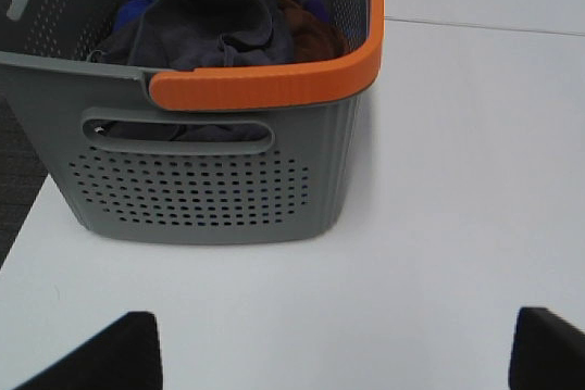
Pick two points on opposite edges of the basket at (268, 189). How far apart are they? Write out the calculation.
True span ~ 21.6 cm
Edges: (12, 107), (357, 107)
Apparent span = 357 - 12 = 345 px
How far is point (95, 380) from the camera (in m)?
0.090
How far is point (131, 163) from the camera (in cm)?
36.8
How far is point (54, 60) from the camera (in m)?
0.305
